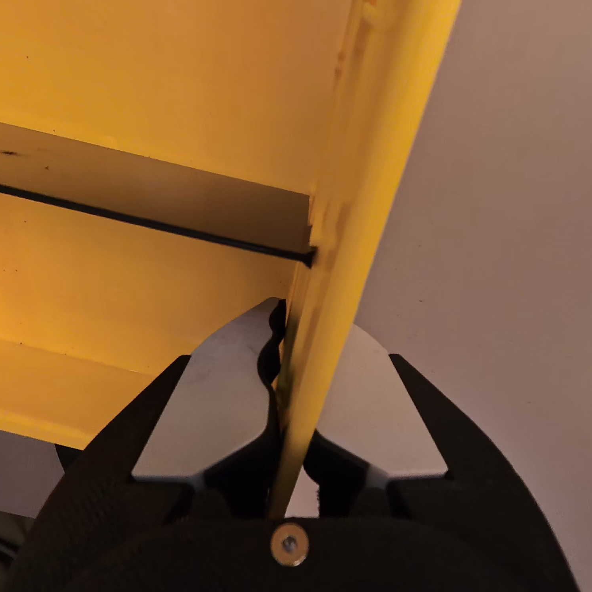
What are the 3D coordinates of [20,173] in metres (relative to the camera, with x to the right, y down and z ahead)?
(-0.094, -0.041, 0.112)

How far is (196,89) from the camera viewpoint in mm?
133

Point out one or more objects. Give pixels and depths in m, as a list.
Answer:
- yellow bin [367,187]: 0.056 m
- thin black rod [119,216]: 0.101 m

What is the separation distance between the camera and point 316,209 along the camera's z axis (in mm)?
117

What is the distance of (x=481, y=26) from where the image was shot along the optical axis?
116 millimetres

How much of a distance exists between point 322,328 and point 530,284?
0.13 metres

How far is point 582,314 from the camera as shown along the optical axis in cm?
15.3

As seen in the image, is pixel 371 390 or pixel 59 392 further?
pixel 59 392

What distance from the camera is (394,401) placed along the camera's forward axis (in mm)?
79

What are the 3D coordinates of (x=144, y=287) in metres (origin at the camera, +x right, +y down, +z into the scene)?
(-0.083, -0.004, 0.176)

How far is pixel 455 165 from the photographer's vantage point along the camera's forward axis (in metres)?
0.13

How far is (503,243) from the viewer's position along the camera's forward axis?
14.4 centimetres

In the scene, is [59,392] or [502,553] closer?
[502,553]

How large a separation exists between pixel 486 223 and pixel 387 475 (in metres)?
0.12

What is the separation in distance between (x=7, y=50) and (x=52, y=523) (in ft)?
0.58

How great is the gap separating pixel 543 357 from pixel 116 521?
7.72 inches

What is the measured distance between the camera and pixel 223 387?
8.3cm
